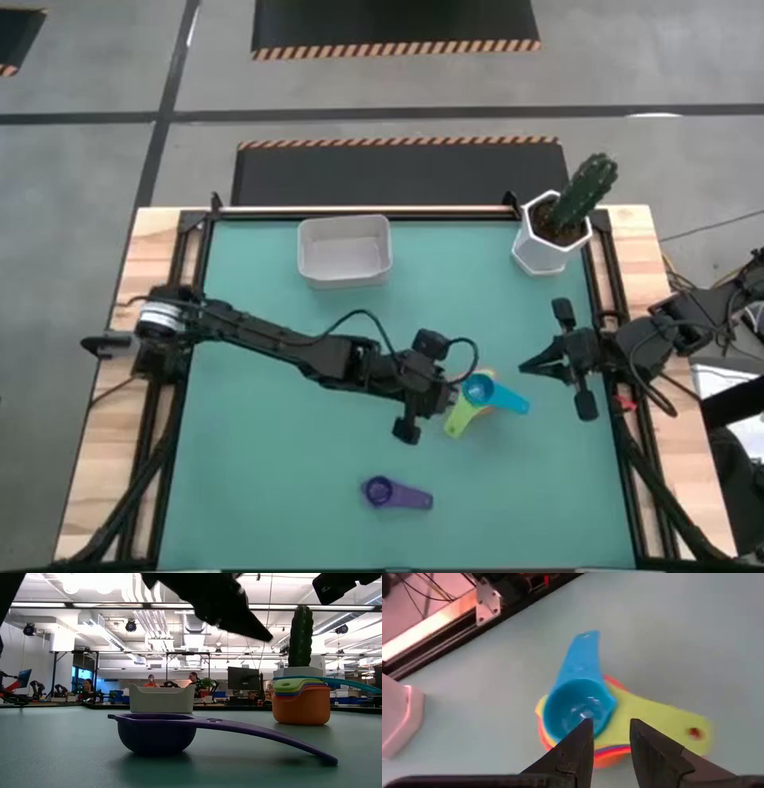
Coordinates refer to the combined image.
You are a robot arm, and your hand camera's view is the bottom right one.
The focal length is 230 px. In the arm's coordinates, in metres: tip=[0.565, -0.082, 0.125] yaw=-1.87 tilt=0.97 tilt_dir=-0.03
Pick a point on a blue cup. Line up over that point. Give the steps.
Blue cup: pixel (575, 706)
Spot straight below the gripper: (652, 777)
Error right in the picture ≈ -0.052 m
Error up in the picture ≈ 0.054 m
Picture right, in the arm's axes = (cos(yaw), sin(yaw)) = (cos(-1.87), sin(-1.87)) = (-0.295, -0.956)
Picture up, in the arm's axes = (-sin(yaw), cos(yaw)) = (0.956, -0.295)
Move = error right × picture right + error up × picture up = -0.052 × (-0.295, -0.956) + 0.054 × (0.956, -0.295) = (0.067, 0.034) m
New position = tip + move = (0.565, -0.082) + (0.067, 0.034) = (0.632, -0.048) m
Length of the move = √(0.067² + 0.034²) = 0.075 m
Lined up before the move (within 0.02 m)? 0.075 ≥ 0.02, so no
